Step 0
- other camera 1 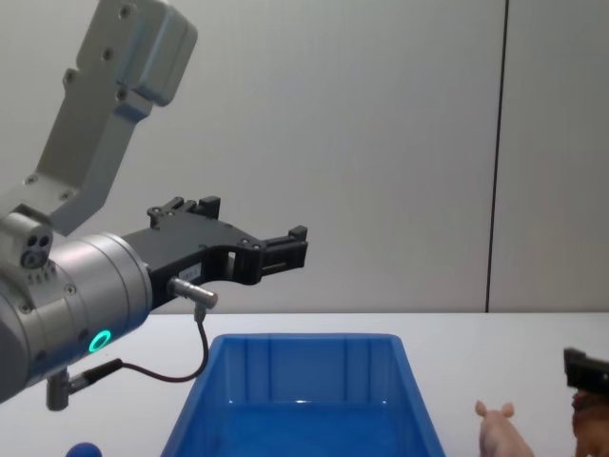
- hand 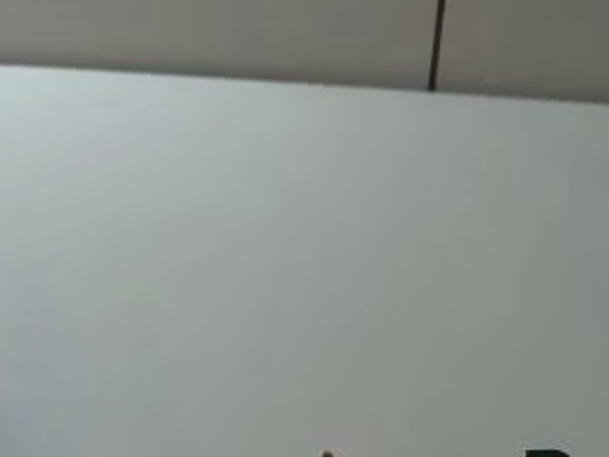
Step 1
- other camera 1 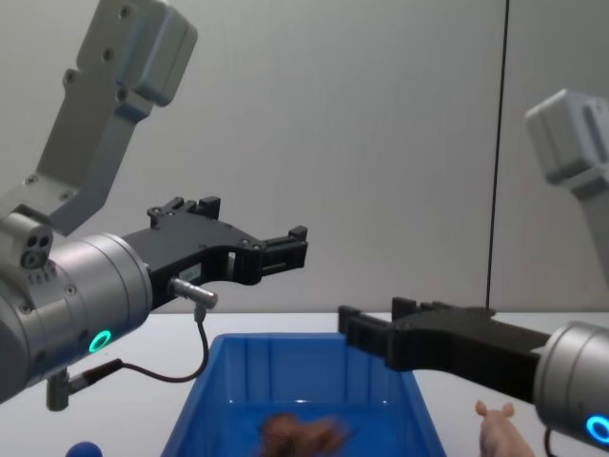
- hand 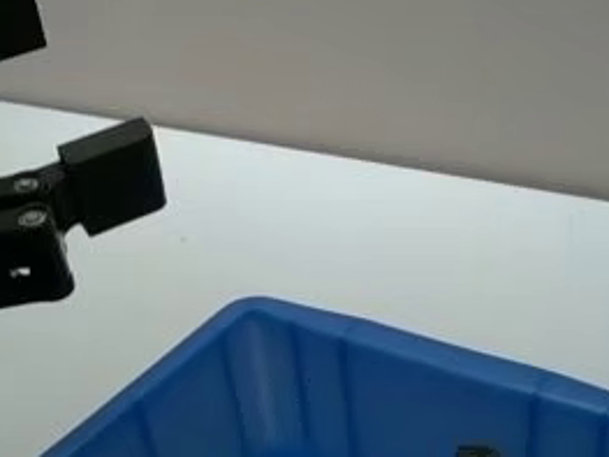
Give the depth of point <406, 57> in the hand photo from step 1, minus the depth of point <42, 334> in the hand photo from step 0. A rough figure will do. 8 inches
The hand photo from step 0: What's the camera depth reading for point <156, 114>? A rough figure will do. 20 inches
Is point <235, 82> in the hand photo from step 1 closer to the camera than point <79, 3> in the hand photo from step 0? no
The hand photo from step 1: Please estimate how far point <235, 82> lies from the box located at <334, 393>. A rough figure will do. 14 inches
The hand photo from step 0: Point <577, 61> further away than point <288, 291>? yes
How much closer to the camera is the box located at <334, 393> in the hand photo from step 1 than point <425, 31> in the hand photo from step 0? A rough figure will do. 7 inches
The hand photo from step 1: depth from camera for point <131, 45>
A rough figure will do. 28 inches
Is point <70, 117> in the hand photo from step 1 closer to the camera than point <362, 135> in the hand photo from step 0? no
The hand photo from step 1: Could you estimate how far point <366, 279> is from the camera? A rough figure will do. 19 inches
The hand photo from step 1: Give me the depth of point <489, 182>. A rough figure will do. 23 inches
